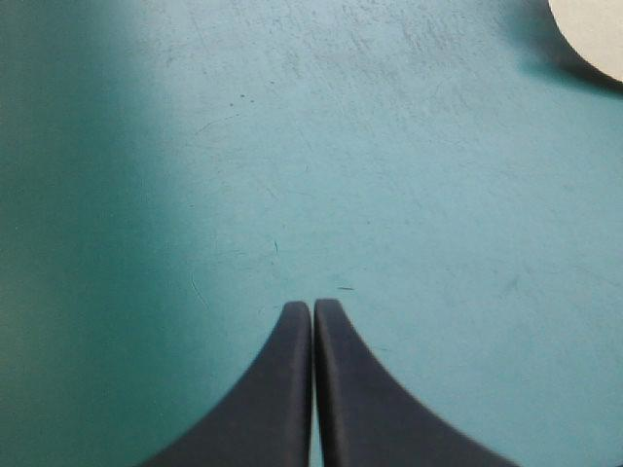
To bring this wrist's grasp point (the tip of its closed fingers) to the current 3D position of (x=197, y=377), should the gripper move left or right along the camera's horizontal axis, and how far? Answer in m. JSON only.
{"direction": "left", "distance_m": 0.059}

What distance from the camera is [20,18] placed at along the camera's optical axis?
44.0 centimetres

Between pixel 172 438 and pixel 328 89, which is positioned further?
pixel 328 89

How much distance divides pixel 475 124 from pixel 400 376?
0.22 meters

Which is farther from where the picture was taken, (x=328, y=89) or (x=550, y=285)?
(x=328, y=89)

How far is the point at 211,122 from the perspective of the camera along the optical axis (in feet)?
1.21

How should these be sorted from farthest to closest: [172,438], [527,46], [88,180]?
1. [527,46]
2. [88,180]
3. [172,438]

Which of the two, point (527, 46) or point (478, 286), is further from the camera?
point (527, 46)

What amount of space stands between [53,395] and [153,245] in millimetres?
95

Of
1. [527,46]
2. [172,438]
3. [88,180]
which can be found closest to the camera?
[172,438]

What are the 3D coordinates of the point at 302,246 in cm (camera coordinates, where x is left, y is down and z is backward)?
(0.3, 2.3, -30.3)

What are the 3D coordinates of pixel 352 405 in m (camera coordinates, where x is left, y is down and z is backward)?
(-0.007, 0.029, -0.073)

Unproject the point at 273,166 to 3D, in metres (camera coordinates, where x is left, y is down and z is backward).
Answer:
(0.025, -0.031, -0.344)

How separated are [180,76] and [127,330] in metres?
0.23

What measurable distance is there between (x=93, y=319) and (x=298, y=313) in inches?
7.88

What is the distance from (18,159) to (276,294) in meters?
0.21

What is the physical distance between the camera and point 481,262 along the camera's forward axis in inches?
11.82

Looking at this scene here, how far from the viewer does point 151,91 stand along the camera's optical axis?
0.39 m

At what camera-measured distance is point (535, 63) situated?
1.432 feet

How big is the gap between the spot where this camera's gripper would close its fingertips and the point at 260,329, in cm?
15.4

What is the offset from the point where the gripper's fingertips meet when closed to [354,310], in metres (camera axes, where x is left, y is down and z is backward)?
(-0.026, 0.027, -0.157)

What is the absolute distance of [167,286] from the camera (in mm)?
281

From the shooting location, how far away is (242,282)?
28.5 centimetres

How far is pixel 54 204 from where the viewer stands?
1.029 feet

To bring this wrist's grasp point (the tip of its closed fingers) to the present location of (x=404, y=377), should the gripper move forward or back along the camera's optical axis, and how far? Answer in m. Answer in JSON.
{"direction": "forward", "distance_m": 0.134}

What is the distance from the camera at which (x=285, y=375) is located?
8.3 centimetres

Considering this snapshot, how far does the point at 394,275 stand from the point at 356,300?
0.03m
